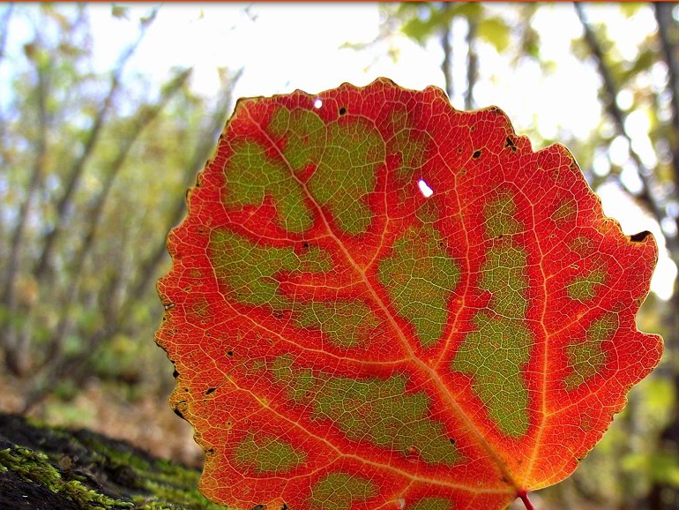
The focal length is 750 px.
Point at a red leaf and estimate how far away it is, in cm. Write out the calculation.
Location: (397, 315)
Opposite edges: (160, 293), (659, 338)
Apparent span = sqrt((659 - 160)^2 + (338 - 293)^2) = 501 px
Real span ≈ 6.0 cm
Distance = focal length * real span / apparent span = 750 * 6.0 / 501 = 9.0 cm
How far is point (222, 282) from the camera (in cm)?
8.7
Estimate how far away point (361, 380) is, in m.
0.091
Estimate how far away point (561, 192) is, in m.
0.088
